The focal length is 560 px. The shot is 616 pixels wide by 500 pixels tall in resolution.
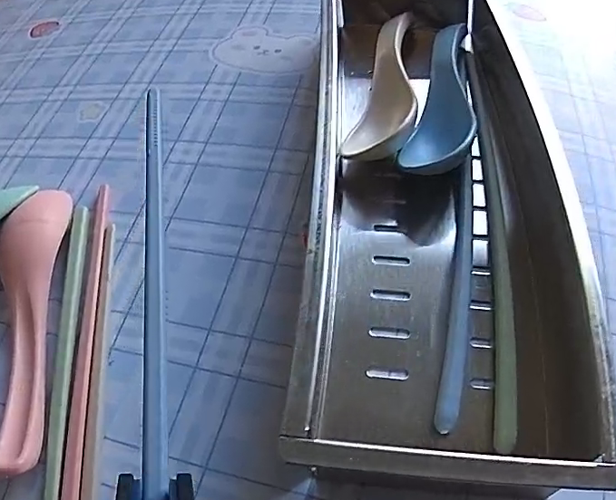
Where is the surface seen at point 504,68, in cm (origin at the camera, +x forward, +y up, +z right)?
(25.5, 9.0, 10.1)

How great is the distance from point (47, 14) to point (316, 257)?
0.366 metres

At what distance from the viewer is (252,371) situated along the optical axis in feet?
0.633

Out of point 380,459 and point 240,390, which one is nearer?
point 380,459

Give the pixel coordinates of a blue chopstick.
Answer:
[152,288]

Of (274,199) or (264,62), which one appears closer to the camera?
(274,199)

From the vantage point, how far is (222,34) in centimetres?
33.8

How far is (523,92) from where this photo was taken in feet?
0.746

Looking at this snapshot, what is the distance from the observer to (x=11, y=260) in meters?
0.210

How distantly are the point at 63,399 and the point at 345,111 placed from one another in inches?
7.41

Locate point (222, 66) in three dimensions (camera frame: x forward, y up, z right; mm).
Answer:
(314, 108, -44)

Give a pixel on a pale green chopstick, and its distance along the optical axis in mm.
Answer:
[504,306], 199 mm

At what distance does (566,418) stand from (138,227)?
0.188 meters

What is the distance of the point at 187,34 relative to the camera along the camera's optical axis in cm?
34.3

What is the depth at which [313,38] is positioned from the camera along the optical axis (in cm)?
32.7

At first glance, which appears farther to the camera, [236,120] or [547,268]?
[236,120]

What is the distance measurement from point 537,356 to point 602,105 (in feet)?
0.586

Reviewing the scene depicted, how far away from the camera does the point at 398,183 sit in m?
0.245

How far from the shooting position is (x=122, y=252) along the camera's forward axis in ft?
0.755
